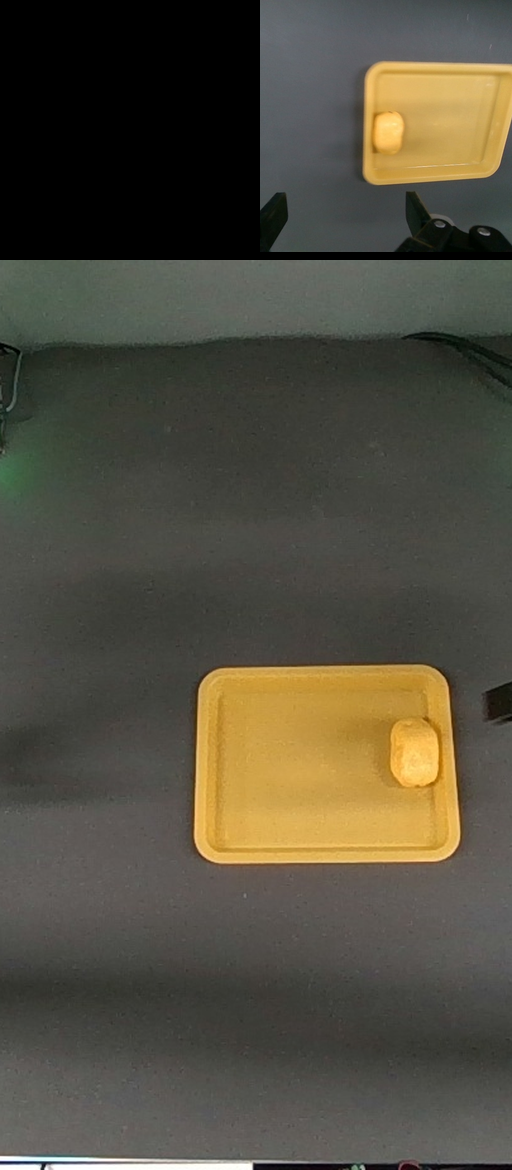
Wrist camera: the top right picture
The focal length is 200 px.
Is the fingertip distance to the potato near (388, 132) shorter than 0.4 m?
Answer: Yep.
